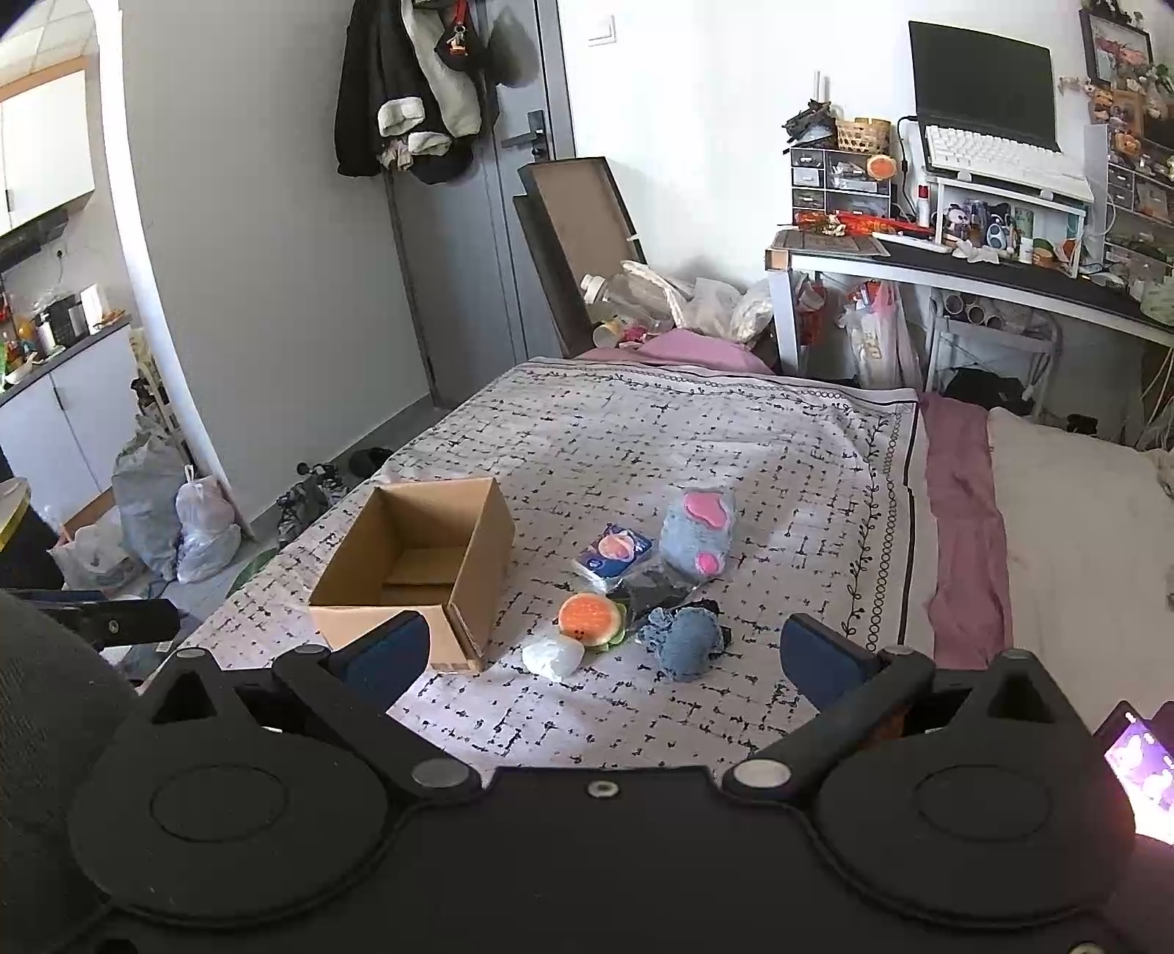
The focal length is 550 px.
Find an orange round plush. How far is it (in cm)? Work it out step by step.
Position in the image: (588, 617)
Edges: (579, 640), (601, 596)
Size in pixels = √((601 - 579)² + (640 - 596)²) = 49 px
Real size ≈ 4.4 cm
Depth = focal length · real size / size in pixels = 550 · 4.4 / 49 = 49.4 cm
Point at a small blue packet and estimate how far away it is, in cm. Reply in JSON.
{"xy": [617, 548], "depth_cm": 56.6}
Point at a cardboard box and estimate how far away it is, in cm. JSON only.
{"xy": [425, 548], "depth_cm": 64.0}
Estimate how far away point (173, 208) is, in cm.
99.4
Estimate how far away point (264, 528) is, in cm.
147.4
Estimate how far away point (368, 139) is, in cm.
131.8
